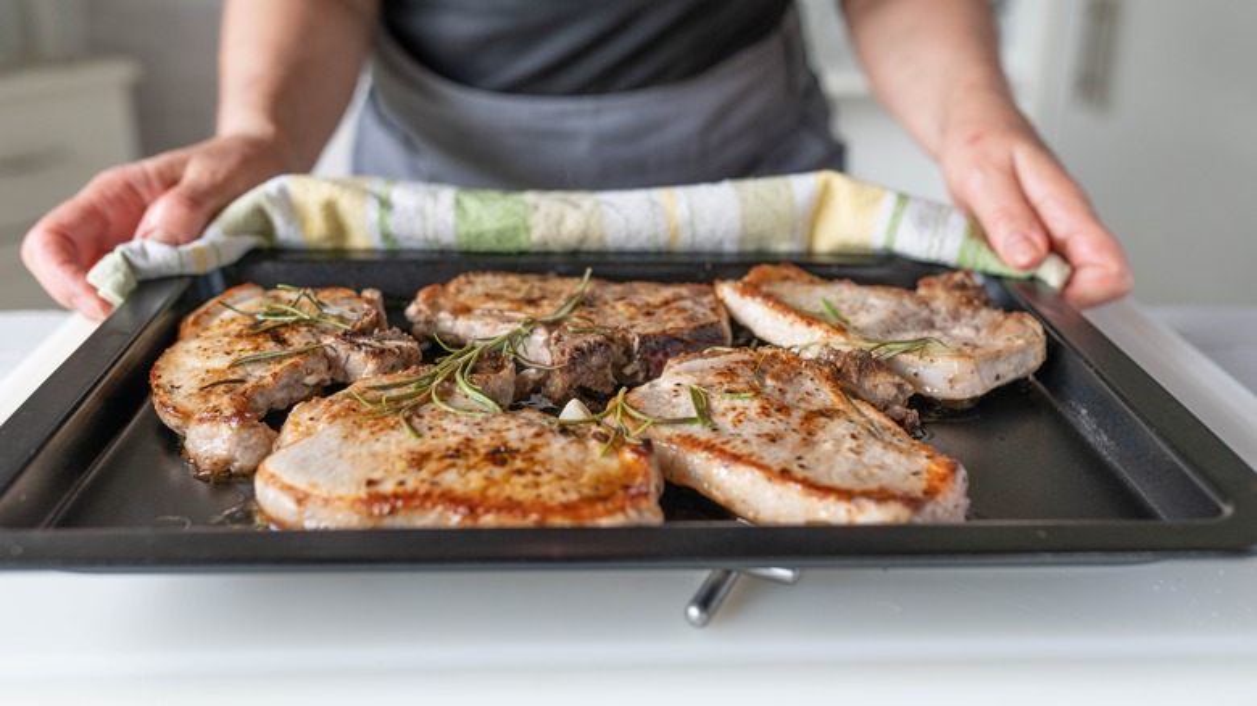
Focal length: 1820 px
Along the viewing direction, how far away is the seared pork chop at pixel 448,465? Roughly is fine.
roughly 58 cm

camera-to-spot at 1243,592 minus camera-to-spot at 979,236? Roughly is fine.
roughly -21 cm

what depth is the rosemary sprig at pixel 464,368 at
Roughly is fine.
roughly 65 cm

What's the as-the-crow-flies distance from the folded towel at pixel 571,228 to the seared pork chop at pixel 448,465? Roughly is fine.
roughly 23 cm

